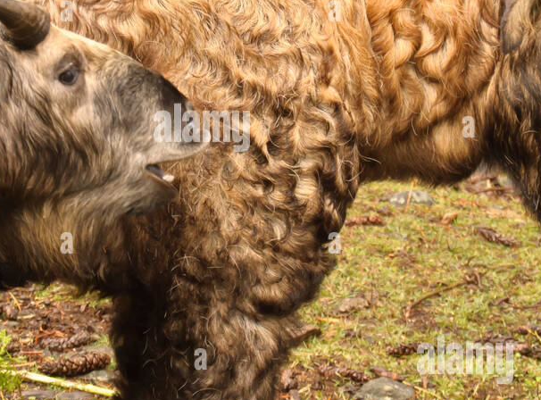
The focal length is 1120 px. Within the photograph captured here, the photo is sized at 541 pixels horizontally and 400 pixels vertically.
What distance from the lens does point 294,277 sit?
3713 millimetres

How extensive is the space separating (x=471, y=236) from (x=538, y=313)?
1197 millimetres

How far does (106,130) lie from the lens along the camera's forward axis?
3562 mm

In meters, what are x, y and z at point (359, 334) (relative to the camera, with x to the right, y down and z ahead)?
(0.47, 0.72, 6.05)

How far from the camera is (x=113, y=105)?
352cm

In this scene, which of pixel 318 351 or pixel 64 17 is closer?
pixel 64 17

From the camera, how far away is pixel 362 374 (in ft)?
18.4

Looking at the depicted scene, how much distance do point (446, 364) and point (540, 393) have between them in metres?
0.47

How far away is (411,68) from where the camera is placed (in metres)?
4.09

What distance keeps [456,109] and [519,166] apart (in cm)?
34

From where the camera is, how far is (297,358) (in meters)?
5.74

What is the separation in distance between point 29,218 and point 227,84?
792 millimetres

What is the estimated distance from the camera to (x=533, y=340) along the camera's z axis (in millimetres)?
6144

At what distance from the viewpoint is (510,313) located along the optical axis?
645 centimetres

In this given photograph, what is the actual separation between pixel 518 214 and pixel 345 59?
4.55m

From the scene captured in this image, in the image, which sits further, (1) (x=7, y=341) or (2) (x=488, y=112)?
(1) (x=7, y=341)

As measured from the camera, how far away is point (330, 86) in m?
3.78

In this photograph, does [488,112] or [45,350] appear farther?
[45,350]

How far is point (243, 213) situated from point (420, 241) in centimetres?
393

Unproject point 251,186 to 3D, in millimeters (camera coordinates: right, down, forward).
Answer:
(-63, -45, 3620)

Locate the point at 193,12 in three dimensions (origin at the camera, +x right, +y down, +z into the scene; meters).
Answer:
(-0.25, -0.62, 3.67)
